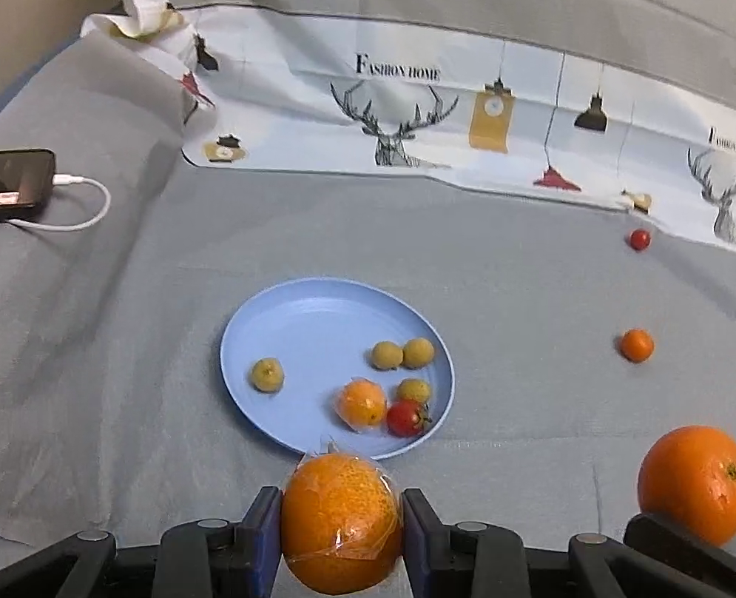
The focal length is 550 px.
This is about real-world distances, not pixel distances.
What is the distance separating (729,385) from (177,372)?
606 millimetres

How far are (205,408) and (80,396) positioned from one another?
0.322 feet

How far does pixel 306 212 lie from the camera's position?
634 millimetres

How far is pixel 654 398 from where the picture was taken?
517mm

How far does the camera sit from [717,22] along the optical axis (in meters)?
0.706

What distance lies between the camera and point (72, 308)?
0.362m

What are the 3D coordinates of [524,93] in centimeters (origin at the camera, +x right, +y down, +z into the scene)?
(23.5, -31.4, 77.1)

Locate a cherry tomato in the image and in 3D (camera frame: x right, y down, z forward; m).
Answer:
[640, 237], at (0.380, -0.094, 0.704)

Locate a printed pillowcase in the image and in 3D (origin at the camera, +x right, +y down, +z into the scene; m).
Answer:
(509, 125), at (0.216, -0.269, 0.800)

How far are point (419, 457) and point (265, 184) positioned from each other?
1.301 ft

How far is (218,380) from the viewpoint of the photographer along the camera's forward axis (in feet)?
1.409

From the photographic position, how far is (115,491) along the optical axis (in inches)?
13.59

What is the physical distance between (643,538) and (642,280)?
614 millimetres

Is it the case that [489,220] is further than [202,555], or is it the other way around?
[489,220]

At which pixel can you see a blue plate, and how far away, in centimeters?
(287, 325), 48.6 centimeters

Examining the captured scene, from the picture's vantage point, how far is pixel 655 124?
2.592 feet

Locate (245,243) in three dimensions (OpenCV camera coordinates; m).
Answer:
(-0.129, -0.060, 0.571)

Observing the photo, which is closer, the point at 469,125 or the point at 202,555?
the point at 202,555

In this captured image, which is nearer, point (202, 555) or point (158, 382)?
point (202, 555)

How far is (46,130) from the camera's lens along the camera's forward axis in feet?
1.285
